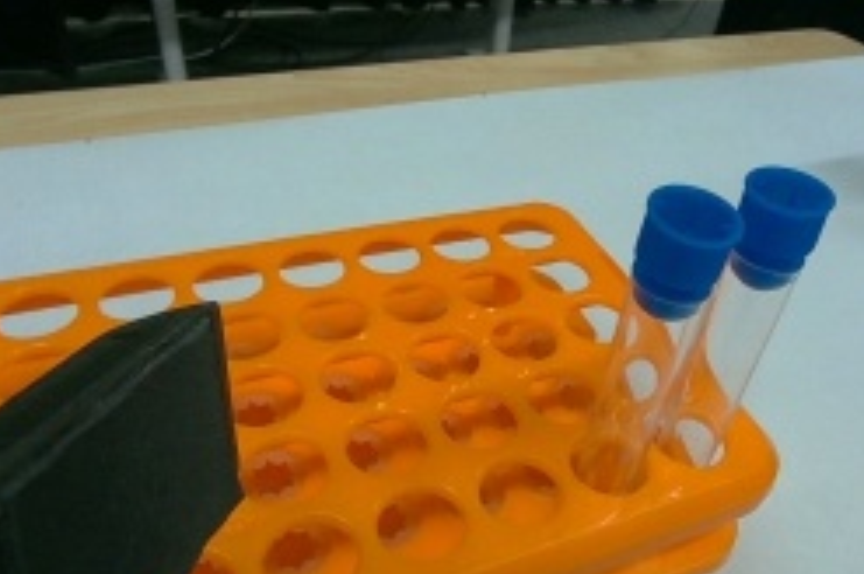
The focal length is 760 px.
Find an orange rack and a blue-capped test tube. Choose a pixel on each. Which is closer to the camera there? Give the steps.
Orange rack: pixel (421, 551), depth ≈ 15.5 cm
Blue-capped test tube: pixel (694, 225), depth ≈ 12.8 cm
Depths: 12.8 < 15.5
Answer: blue-capped test tube
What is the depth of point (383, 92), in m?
0.46
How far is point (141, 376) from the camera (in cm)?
7.1
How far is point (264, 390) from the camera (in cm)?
18.0
